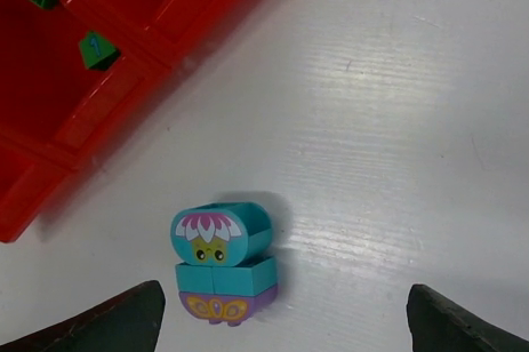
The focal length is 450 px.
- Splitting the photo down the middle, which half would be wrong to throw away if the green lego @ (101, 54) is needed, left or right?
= left
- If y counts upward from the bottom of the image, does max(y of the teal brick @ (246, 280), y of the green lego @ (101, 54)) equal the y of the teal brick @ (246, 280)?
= no
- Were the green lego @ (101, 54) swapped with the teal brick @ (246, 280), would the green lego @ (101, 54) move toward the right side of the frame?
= yes
